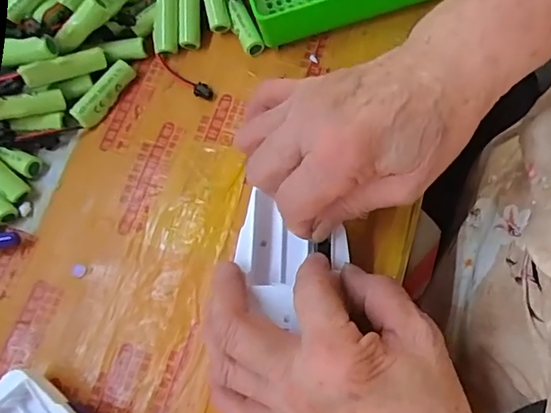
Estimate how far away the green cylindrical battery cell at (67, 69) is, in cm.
31.5
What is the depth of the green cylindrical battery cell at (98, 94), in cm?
32.8
